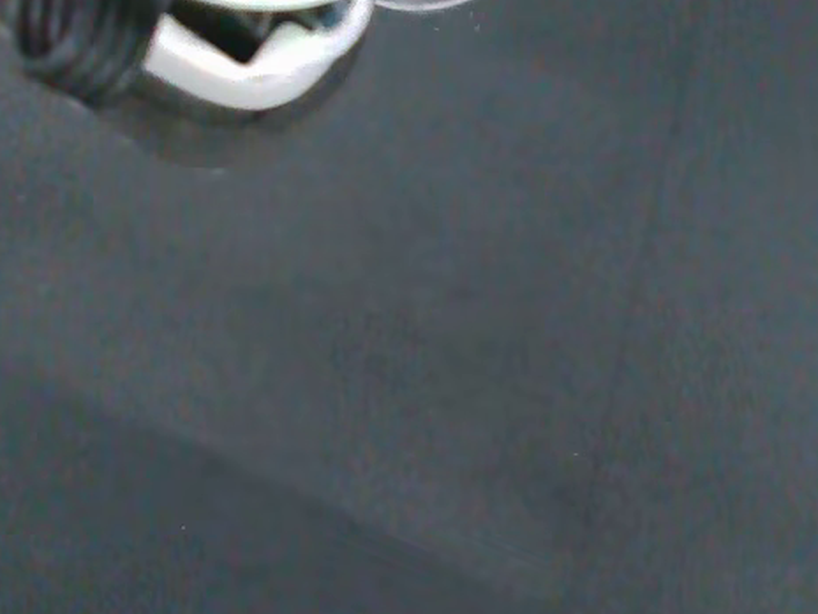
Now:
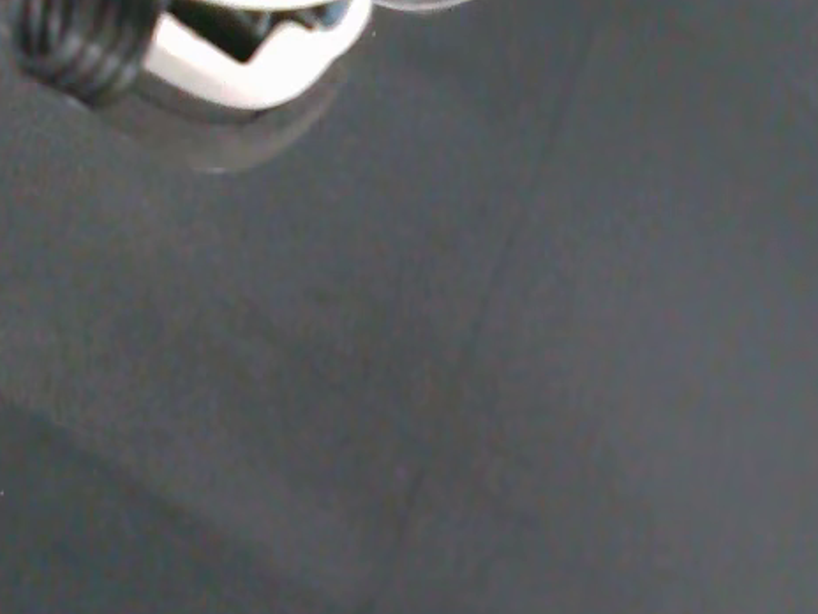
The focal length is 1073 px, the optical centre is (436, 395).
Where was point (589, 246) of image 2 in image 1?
[742, 196]
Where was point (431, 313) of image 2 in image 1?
[582, 291]
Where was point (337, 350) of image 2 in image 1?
[490, 343]
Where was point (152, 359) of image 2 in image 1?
[307, 378]
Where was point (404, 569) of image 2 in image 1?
[599, 555]
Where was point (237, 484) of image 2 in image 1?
[410, 489]
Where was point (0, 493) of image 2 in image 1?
[182, 526]
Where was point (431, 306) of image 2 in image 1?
[580, 284]
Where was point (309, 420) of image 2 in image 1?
[473, 417]
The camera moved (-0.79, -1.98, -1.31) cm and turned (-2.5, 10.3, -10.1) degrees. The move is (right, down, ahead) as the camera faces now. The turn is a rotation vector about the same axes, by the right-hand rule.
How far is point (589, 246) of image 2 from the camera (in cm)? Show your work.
In image 1: (742, 196)
Lens distortion: small
With the camera's turn undone = (742, 196) rotated by (2.5, -10.3, 10.1) degrees = (577, 194)
Parallax in y = 194 - 246 = -52 px
Pixels from centre = 194 - 395 = -201 px
Depth = (focal length * move down - pixels from centre * move ahead) / parallax = (1073 * (-1.98) - (-201) * (-1.31)) / (-52) = (-2124.54 - 263.31) / (-52) = -2387.85 / (-52) = 45.9 cm
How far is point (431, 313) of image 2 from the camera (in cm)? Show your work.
In image 1: (582, 291)
Lens distortion: small
With the camera's turn undone = (582, 291) rotated by (2.5, -10.3, 10.1) degrees = (409, 255)
Parallax in y = 255 - 313 = -58 px
Pixels from centre = 255 - 395 = -140 px
Depth = (focal length * move down - pixels from centre * move ahead) / parallax = (1073 * (-1.98) - (-140) * (-1.31)) / (-58) = (-2124.54 - 183.4) / (-58) = -2307.94 / (-58) = 39.8 cm
